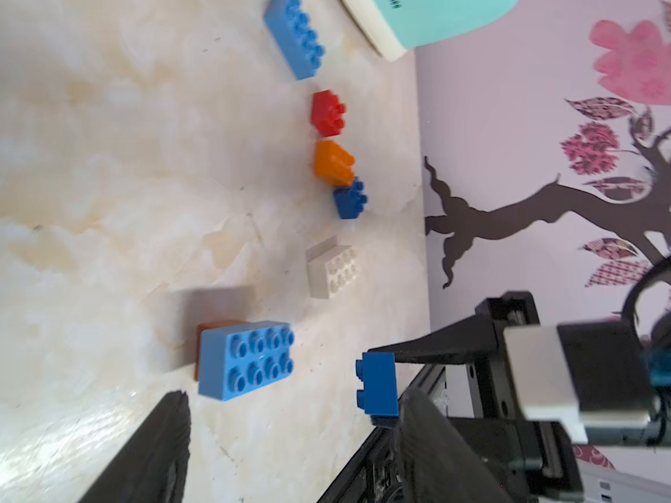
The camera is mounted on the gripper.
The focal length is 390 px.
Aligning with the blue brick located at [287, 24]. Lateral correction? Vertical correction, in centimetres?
Left 0.1 cm / up 6.1 cm
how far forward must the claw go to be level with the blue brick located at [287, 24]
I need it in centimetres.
~27.8 cm
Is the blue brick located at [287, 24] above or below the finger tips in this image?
Above
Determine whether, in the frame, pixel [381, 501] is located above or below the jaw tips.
Below
